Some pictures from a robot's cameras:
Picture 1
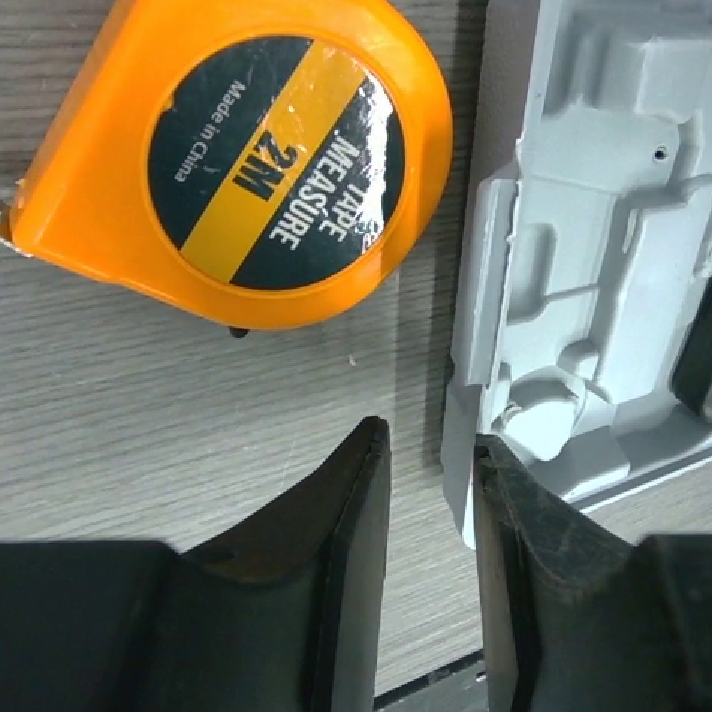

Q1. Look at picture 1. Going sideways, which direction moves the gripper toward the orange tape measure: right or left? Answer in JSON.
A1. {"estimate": "left"}

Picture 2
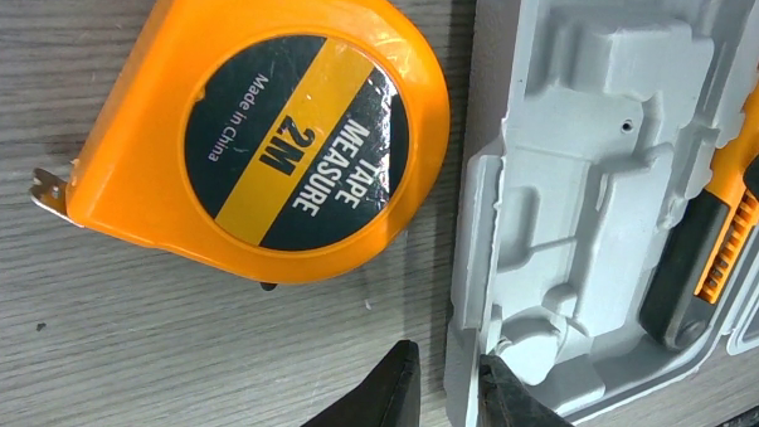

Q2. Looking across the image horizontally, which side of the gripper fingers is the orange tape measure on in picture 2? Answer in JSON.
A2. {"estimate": "left"}

